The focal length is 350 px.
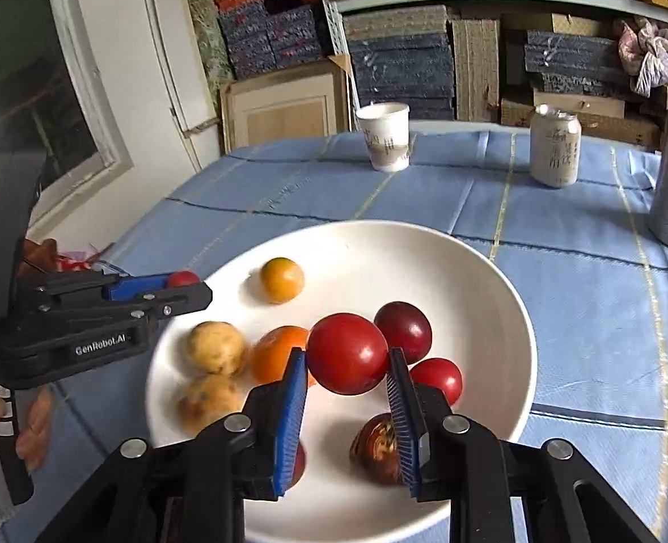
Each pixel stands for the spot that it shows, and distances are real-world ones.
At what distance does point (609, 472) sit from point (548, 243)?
0.718 feet

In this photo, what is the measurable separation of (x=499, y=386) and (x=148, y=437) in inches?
9.77

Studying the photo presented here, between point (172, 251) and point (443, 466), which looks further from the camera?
point (172, 251)

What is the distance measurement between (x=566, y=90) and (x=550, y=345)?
1126mm

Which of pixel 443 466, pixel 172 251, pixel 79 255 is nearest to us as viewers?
pixel 443 466

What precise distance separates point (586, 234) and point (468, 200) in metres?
0.139

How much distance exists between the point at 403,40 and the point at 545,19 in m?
0.533

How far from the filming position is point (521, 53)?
93.5cm

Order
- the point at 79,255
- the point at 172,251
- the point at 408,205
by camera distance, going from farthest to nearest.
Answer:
the point at 79,255
the point at 172,251
the point at 408,205

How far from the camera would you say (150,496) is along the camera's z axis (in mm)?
55

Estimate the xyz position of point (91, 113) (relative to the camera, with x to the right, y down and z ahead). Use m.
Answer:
(-0.985, -0.630, 1.048)

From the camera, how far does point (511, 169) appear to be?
1.338ft

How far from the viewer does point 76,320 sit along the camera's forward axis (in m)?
0.125

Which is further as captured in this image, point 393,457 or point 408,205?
point 408,205

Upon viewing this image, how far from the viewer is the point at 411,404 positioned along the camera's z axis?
0.086 metres

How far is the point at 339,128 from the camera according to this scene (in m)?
1.270

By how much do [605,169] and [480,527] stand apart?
505 mm

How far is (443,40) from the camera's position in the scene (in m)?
0.997

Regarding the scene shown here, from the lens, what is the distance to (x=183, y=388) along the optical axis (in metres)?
0.226

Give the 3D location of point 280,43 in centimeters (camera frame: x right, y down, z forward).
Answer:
(-24.7, -100.4, 129.3)

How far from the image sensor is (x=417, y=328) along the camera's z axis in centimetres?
20.1

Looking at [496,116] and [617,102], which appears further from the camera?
[496,116]

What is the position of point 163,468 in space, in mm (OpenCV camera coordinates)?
(-40, 46, 65)
